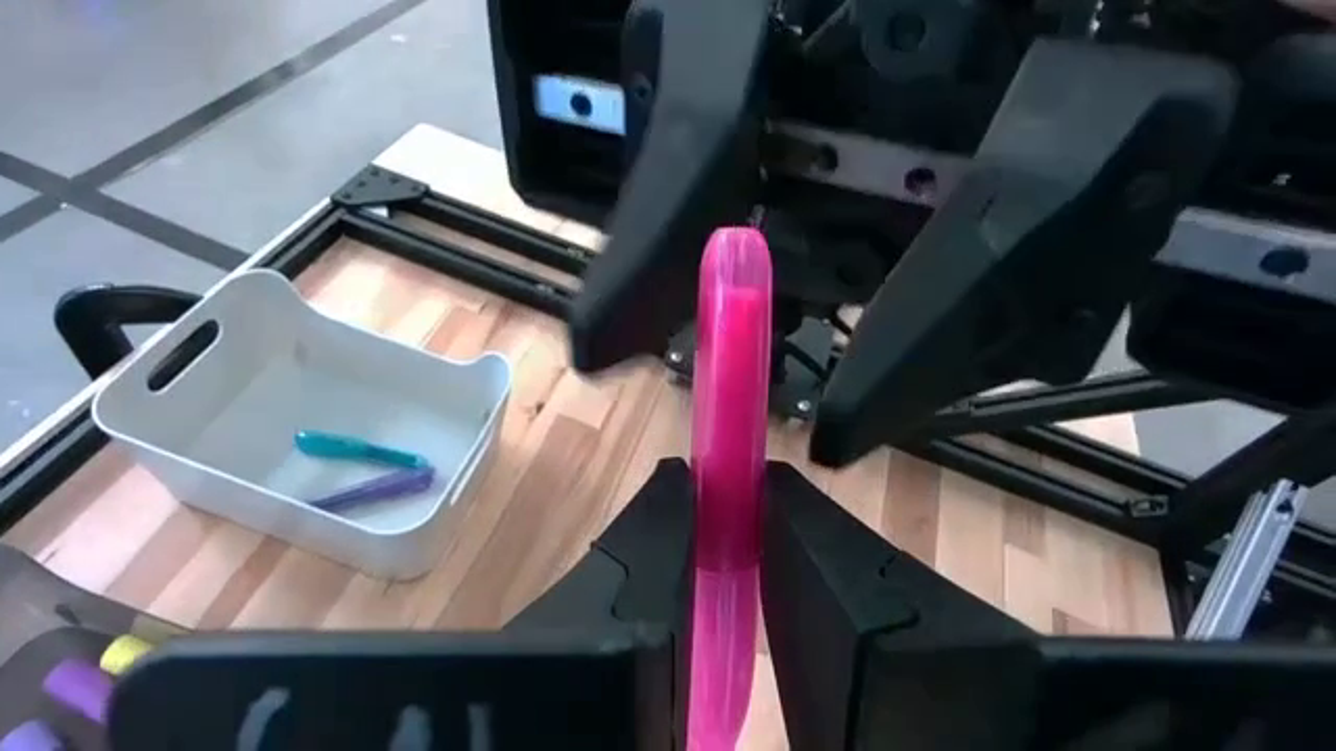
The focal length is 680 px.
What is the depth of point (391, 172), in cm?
59.5
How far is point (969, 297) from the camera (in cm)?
8.8
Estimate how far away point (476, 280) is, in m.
0.56
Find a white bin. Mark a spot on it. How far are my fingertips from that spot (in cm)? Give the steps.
Where the fingertips would meet: pixel (736, 501), depth ≈ 11.0 cm
White bin: pixel (293, 418), depth ≈ 45.5 cm
Ahead = object depth − fingertip depth = 45.5 − 11.0 = 34.5 cm
Right of the fingertips ≈ -26.8 cm
Down from the fingertips ≈ 0.5 cm
Straight-line distance = √(ahead² + right² + down²) = √(34.5² + (-26.8)² + 0.5²) = 43.7 cm
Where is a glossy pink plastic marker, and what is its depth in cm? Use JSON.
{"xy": [729, 480], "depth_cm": 9.5}
